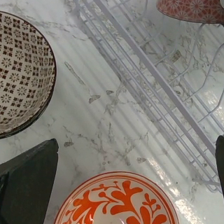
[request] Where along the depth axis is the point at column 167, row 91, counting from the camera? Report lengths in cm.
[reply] Roughly 22.9 cm from the viewpoint.
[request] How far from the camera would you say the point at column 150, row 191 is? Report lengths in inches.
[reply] The point at column 150, row 191 sits about 10.3 in away.
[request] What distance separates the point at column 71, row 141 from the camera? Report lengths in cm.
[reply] Approximately 31.3 cm.
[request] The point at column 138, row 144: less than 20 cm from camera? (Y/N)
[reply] N.
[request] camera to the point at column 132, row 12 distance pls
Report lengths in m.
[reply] Close to 0.376 m.
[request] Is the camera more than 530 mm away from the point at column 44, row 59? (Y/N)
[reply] N.
